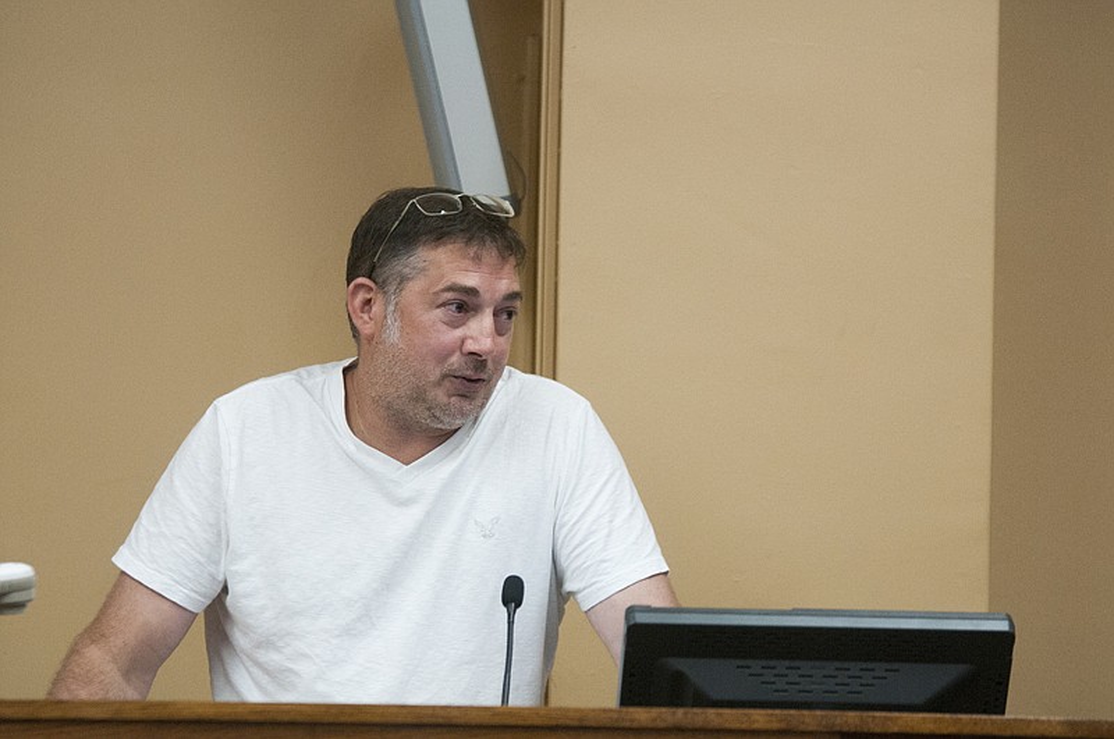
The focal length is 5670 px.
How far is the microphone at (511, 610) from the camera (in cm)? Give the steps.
Edge pixels: (515, 574), (501, 704)
Actual size across the view ≈ 14.6 cm
Apparent size = √((515 − 501)² + (704 − 574)²) = 131 px
Depth = focal length × actual size / apparent size = 5670 × 14.6 / 131 = 631.9 cm
